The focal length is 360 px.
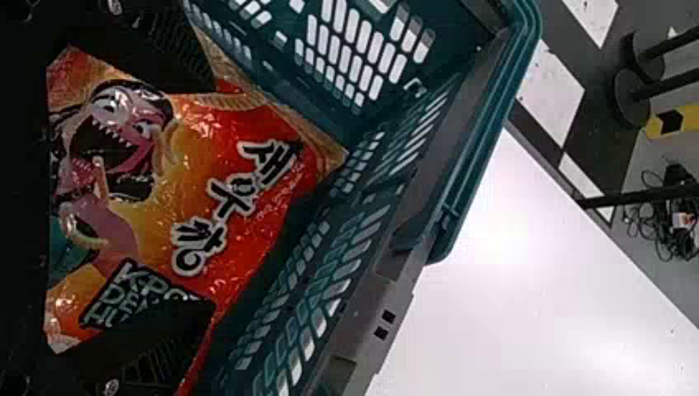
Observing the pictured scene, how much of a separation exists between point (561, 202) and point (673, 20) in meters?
2.929

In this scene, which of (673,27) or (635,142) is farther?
(673,27)

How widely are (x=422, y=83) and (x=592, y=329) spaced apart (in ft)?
1.131

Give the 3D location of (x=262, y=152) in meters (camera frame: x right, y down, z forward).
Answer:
(-0.048, -0.024, 0.200)

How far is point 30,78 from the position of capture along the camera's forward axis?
0.098 metres

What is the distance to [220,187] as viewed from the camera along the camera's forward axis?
0.189 meters

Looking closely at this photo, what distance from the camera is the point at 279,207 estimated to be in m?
0.212

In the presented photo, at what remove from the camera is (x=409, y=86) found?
227 mm

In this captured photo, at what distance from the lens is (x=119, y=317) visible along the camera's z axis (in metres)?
0.165

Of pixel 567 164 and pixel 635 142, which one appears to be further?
pixel 635 142

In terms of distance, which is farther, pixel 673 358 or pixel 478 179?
pixel 673 358

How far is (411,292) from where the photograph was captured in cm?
11.7

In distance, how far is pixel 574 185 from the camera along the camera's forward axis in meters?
1.632

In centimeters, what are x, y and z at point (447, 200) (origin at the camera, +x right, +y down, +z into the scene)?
(3.4, 0.1, 12.5)

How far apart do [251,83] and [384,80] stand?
0.083m

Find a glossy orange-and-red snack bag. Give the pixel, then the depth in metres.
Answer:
(221, 207), 0.193 metres

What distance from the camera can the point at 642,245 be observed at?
1.797 metres

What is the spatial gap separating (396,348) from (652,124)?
7.704ft
